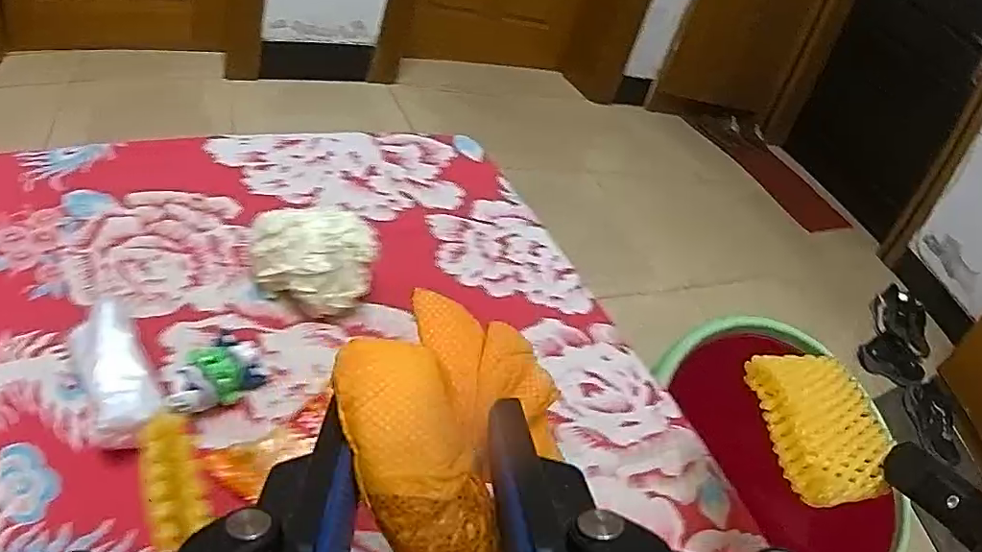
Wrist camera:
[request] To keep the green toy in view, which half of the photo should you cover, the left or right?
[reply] Right.
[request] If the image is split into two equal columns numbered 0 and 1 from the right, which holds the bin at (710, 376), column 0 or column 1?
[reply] Column 0.
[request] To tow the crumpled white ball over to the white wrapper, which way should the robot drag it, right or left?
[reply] Left.
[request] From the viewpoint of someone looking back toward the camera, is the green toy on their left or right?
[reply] Right.
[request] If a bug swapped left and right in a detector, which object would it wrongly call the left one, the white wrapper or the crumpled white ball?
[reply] The crumpled white ball.
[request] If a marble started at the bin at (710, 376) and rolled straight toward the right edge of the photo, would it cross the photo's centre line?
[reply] No.
